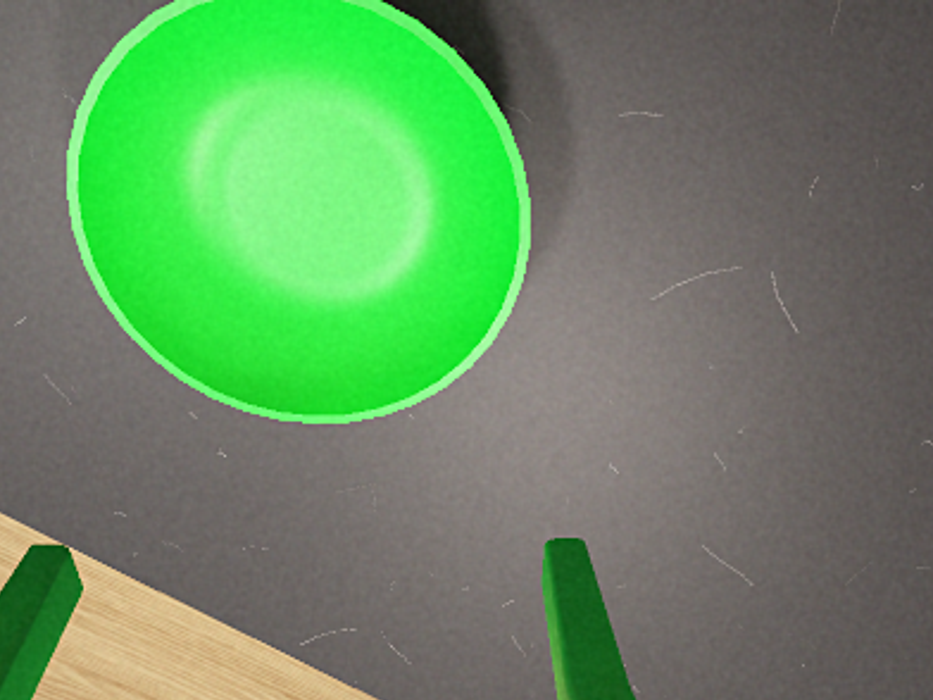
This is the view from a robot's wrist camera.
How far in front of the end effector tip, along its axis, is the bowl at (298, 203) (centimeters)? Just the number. 17.8
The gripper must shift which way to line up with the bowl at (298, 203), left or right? left
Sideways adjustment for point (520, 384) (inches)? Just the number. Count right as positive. 2.0
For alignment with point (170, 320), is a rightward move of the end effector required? nope
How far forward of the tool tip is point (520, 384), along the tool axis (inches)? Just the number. 7.1
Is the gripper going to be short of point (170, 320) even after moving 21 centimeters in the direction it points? nope
